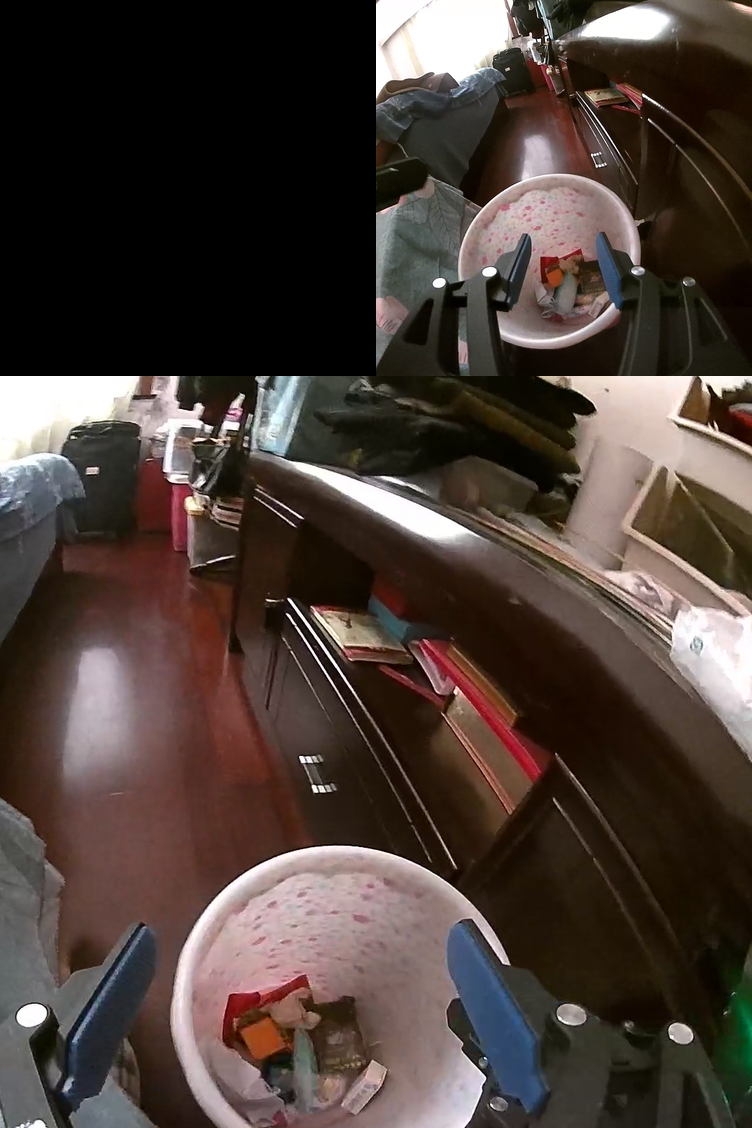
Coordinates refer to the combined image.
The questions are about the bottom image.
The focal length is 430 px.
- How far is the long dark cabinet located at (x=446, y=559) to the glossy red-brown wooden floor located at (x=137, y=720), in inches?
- ~35.8 inches
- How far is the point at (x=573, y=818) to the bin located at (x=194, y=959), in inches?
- ~10.3 inches
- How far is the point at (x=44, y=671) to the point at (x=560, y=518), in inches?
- ~52.9 inches
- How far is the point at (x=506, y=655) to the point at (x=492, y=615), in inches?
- ~1.4 inches
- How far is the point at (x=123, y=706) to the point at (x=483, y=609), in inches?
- ~39.3 inches
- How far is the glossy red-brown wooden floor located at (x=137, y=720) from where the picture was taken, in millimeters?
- ~975 millimeters
